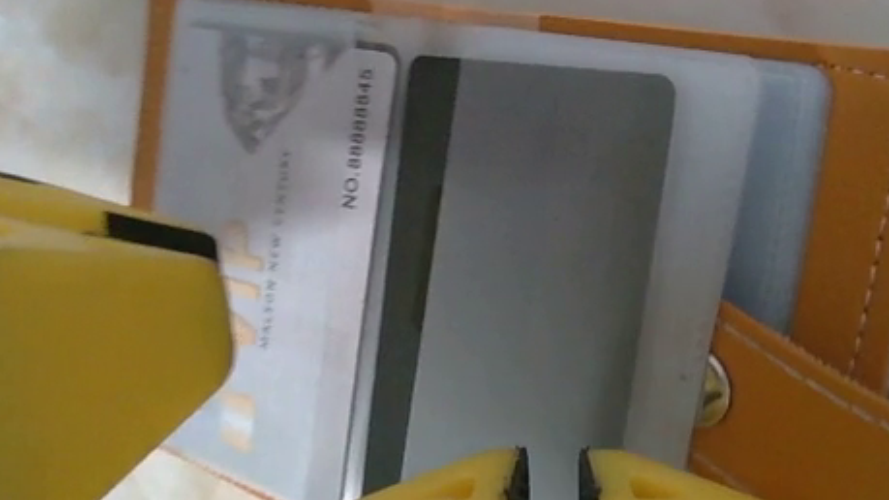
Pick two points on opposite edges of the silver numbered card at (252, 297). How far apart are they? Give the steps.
Physical size ≈ 9.2 cm
Endpoints: (229, 478), (290, 11)
Size in the image = sqrt((290 - 229)^2 + (478 - 11)^2) = 471 px
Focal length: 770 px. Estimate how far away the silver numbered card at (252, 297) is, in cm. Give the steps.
Depth = focal length * physical size / size in the image = 770 * 9.2 / 471 = 15.0 cm
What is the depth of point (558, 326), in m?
0.10
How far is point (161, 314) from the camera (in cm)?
8.3
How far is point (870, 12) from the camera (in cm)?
10.6
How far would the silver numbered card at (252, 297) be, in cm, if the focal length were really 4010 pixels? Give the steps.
Depth = focal length * physical size / size in the image = 4010 * 9.2 / 471 = 78.3 cm
